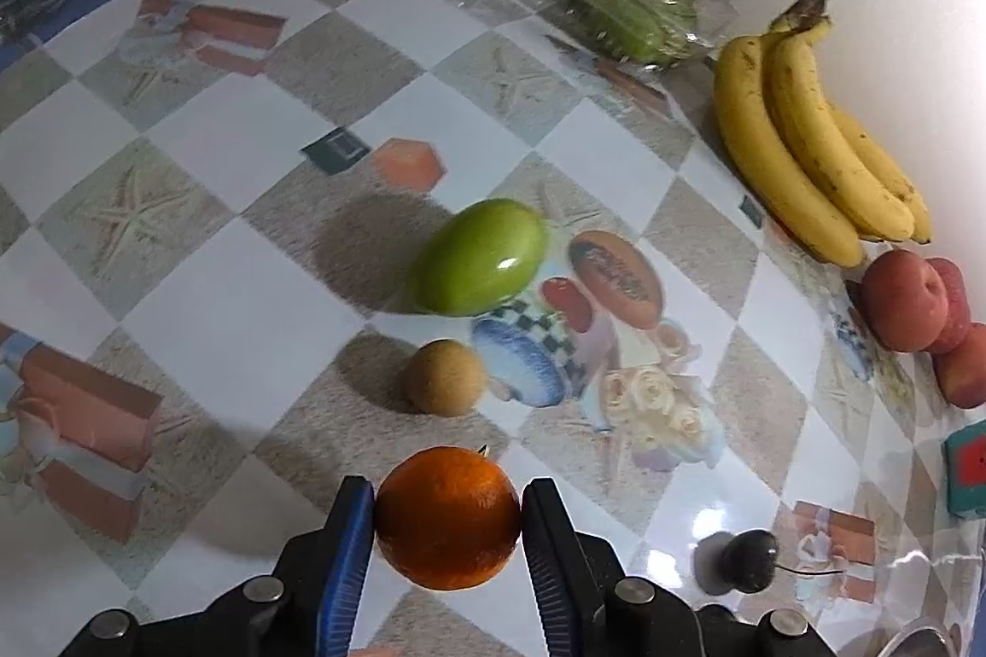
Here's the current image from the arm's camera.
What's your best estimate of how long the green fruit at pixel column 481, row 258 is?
Approximately 5.3 cm
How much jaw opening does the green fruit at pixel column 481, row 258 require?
Approximately 3.4 cm
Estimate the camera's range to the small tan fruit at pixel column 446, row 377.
Approximately 16.2 cm
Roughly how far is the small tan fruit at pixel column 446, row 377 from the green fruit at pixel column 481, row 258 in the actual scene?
Approximately 4.0 cm
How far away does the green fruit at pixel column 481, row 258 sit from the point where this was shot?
Approximately 16.8 cm
